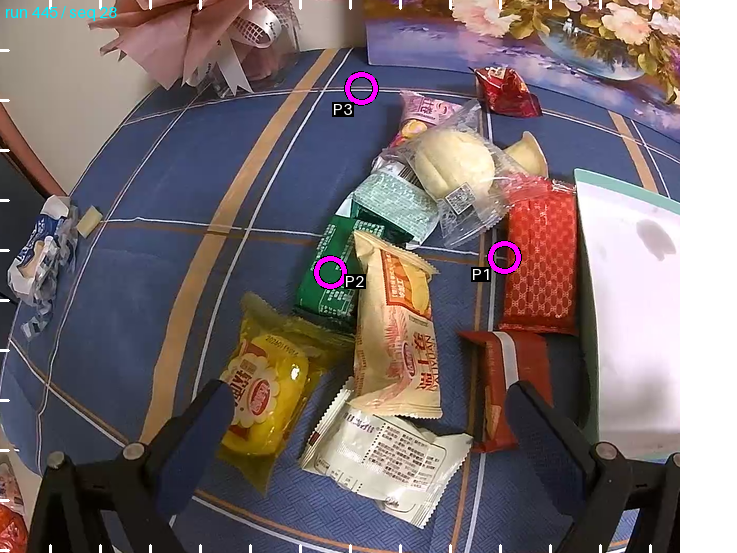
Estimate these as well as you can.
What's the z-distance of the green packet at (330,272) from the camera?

21.1 cm

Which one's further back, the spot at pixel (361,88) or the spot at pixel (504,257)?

The spot at pixel (361,88)

